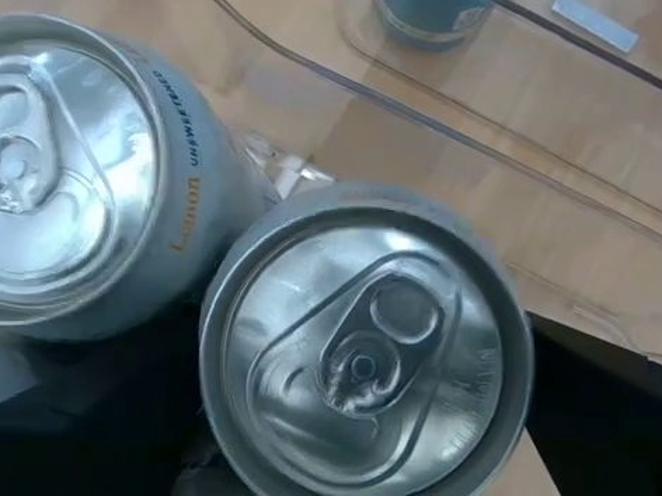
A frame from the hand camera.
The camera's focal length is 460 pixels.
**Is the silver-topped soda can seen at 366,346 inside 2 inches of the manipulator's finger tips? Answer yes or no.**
Yes.

